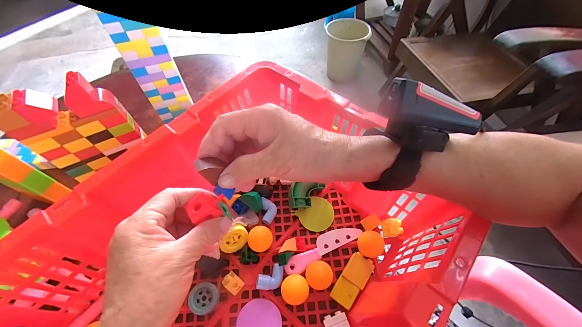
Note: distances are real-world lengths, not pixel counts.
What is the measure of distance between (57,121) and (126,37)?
0.158 metres

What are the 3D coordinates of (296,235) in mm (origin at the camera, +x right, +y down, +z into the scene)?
(8, 114, 387)

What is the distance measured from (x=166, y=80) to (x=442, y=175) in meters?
0.461

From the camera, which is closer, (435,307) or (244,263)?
(435,307)

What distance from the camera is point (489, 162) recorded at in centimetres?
20.0

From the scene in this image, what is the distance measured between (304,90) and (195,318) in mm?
344

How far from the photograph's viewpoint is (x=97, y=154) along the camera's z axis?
396 mm

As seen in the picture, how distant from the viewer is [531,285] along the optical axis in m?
0.306

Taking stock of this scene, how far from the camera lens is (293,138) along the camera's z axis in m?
0.192

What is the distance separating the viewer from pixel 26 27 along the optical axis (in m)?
1.723

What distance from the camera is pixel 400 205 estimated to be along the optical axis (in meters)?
0.359

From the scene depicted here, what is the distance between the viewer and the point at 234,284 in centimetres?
33.9

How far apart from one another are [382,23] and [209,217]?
1.668 metres

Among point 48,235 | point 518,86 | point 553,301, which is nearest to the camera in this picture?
point 48,235

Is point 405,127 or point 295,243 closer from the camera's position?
point 405,127

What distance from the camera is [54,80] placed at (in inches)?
55.60

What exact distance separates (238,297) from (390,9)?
1.703 meters

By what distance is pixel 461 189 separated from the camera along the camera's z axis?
8.21 inches

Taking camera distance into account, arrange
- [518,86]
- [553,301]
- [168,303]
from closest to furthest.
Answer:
[168,303]
[553,301]
[518,86]

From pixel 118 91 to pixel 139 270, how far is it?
0.612m

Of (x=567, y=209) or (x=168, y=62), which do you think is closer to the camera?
(x=567, y=209)

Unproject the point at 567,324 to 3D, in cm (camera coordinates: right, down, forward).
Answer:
(32.5, 18.9, 28.8)

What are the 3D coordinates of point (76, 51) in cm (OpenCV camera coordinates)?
(-141.0, -73.8, 160.5)
